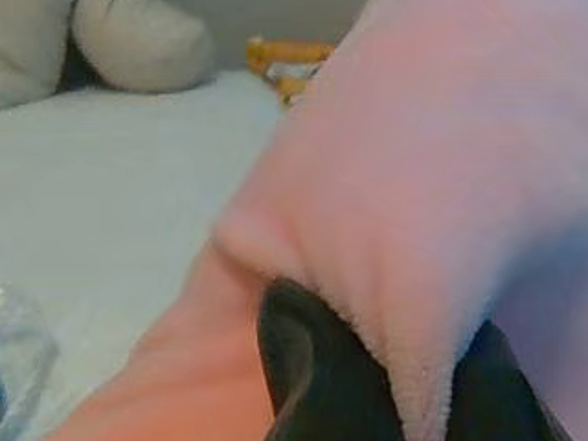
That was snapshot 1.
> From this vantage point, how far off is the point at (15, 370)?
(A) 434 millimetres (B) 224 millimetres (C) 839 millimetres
(A)
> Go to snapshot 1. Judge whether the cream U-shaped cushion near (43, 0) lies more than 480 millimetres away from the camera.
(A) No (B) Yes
(B)
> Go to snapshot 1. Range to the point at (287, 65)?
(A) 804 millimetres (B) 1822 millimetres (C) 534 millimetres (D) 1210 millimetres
(D)
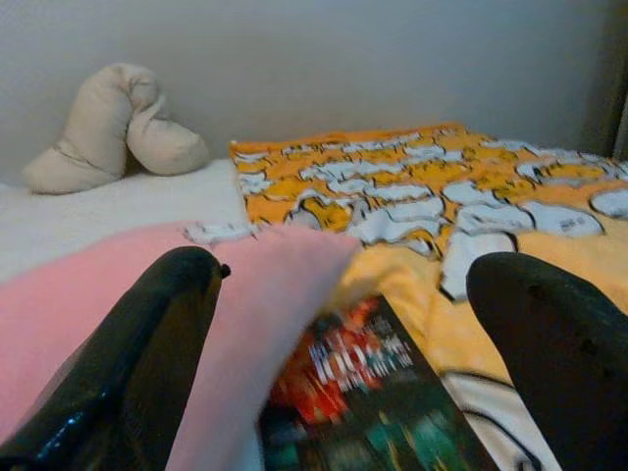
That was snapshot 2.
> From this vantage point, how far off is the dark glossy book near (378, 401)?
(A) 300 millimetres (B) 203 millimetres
(A)
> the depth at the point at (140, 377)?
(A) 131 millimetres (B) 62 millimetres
(B)
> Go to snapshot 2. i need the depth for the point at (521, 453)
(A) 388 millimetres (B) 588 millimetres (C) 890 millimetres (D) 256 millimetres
(D)
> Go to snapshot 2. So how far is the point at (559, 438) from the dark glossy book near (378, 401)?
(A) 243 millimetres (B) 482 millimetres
(A)
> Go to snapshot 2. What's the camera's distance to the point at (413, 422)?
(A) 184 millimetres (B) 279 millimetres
(B)
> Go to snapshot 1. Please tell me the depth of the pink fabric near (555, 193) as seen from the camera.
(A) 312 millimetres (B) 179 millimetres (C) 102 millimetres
(C)
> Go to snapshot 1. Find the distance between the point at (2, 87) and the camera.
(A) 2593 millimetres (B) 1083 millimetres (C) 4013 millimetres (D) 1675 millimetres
(B)
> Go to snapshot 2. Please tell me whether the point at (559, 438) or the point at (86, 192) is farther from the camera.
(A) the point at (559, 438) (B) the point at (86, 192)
(B)
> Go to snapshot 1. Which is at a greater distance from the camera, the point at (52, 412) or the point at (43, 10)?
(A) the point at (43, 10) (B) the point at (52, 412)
(A)
